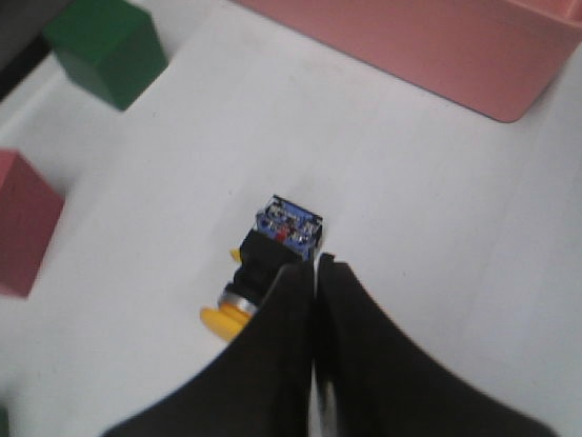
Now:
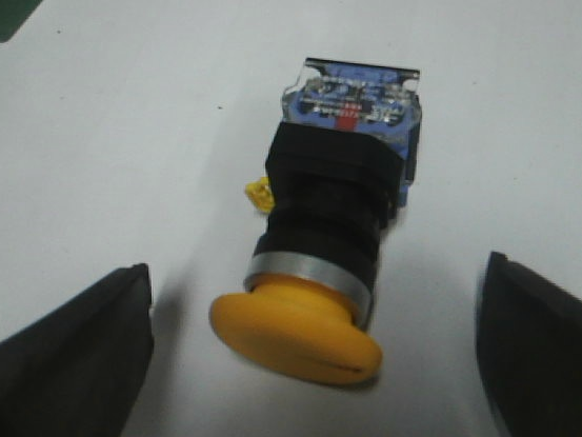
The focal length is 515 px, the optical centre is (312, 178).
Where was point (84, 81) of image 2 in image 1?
[162, 153]
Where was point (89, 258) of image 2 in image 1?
[148, 260]
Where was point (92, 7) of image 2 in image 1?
[175, 103]
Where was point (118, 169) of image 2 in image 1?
[170, 214]
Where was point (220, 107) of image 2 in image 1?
[230, 192]
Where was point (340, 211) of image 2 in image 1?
[264, 281]
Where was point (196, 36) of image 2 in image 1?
[229, 141]
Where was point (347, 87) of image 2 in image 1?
[287, 218]
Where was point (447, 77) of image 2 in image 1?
[352, 210]
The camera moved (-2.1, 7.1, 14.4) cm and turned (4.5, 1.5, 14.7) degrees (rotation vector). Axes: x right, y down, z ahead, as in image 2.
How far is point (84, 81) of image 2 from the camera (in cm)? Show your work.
In image 1: (162, 153)
Lens distortion: small
Without the rotation = (162, 153) rotated by (-4.5, -1.5, -14.7) degrees = (151, 234)
Shift in y = 234 - 81 = 153 px
Pixels from centre = 234 - 178 = 56 px
Depth = (focal length * move down - pixels from centre * move ahead) / shift = (515 * 7.1 - 56 * 14.4) / 153 = (3656.5 - 806.4) / 153 = 2850.1 / 153 = 18.6 cm
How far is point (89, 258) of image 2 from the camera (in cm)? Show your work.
In image 1: (148, 260)
Lens distortion: small
Without the rotation = (148, 260) rotated by (-4.5, -1.5, -14.7) degrees = (162, 345)
Shift in y = 345 - 258 = 87 px
Pixels from centre = 345 - 178 = 167 px
Depth = (focal length * move down - pixels from centre * move ahead) / shift = (515 * 7.1 - 167 * 14.4) / 87 = (3656.5 - 2404.8) / 87 = 1251.7 / 87 = 14.4 cm
